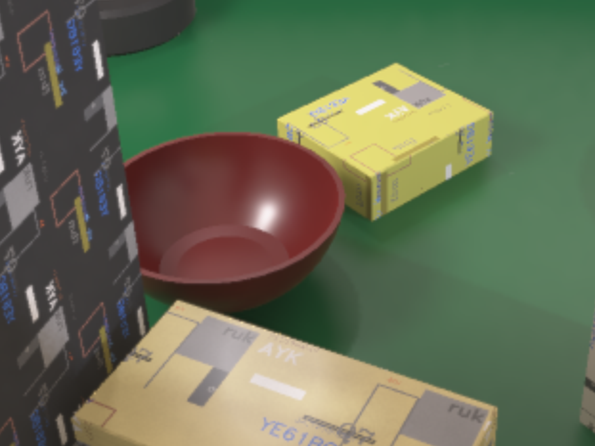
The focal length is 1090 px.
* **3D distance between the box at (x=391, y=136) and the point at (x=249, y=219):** 9.0cm.
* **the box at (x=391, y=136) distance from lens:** 59.1cm.
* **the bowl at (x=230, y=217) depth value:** 57.7cm.
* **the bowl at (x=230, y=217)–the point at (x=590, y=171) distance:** 20.3cm.
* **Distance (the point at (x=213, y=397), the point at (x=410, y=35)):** 42.4cm.
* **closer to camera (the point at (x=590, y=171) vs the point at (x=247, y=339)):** The point at (x=247, y=339).
